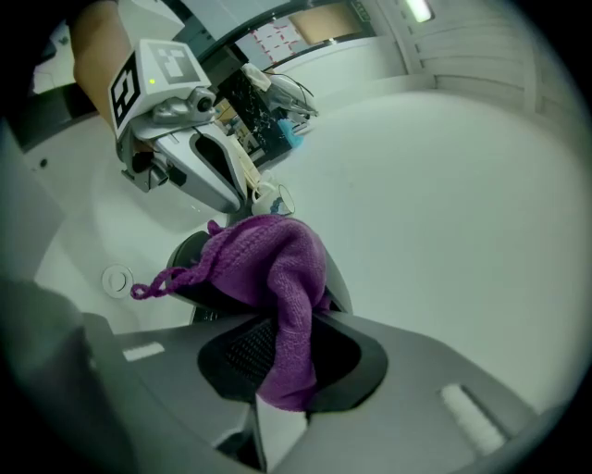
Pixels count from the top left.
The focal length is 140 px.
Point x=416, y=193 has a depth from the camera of 22 centimeters.
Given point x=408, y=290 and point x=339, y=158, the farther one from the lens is point x=339, y=158.
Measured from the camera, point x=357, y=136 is 51 centimeters away.
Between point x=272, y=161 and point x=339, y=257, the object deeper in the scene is point x=272, y=161.
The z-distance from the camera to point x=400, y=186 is 25 centimeters.
